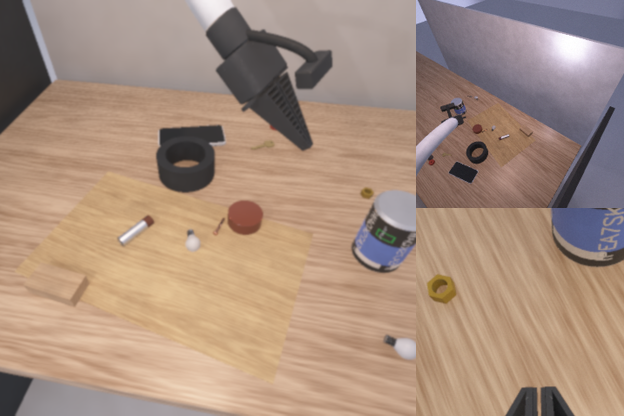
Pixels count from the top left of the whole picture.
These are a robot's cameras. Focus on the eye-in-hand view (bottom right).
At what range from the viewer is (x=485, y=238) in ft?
0.92

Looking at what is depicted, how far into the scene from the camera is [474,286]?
0.864ft

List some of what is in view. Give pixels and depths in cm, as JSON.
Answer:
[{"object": "nut", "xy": [437, 284], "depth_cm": 26.3}]

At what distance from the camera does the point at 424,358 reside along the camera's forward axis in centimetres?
24.4

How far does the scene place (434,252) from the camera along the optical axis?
0.28m
